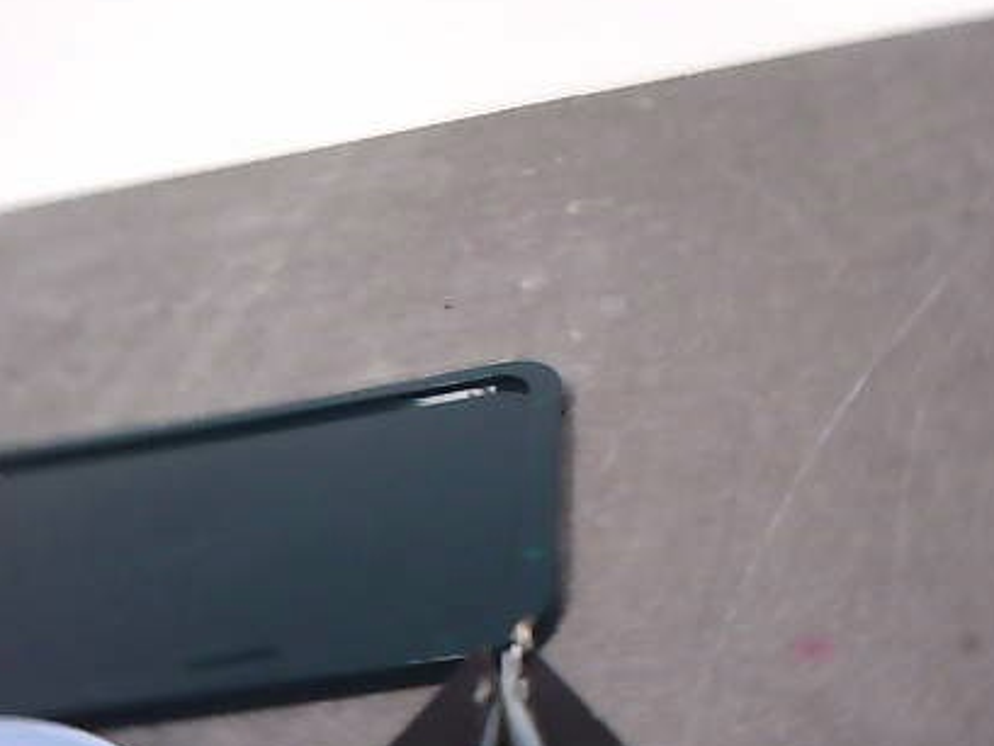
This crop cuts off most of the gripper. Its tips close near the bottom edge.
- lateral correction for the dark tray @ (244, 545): left
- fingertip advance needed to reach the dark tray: 23.3 cm
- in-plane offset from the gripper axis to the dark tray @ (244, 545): 8.8 cm left, 8.8 cm down
